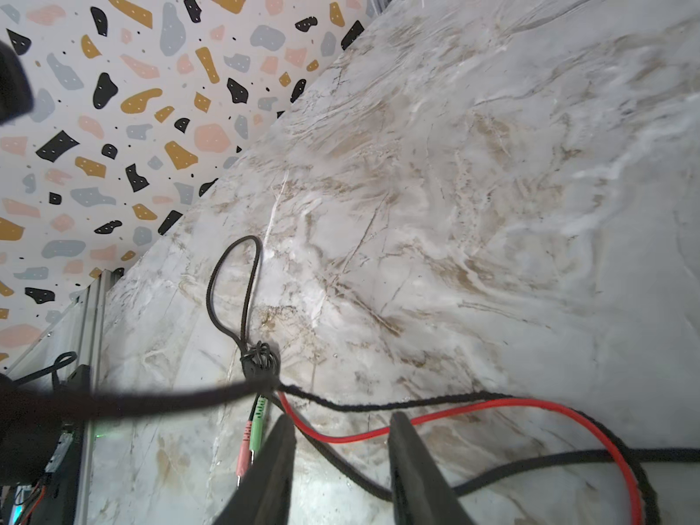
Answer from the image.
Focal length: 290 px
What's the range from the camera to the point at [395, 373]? 8.2 inches.
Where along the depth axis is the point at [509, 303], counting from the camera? 7.7 inches.
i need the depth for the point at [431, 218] 10.1 inches.
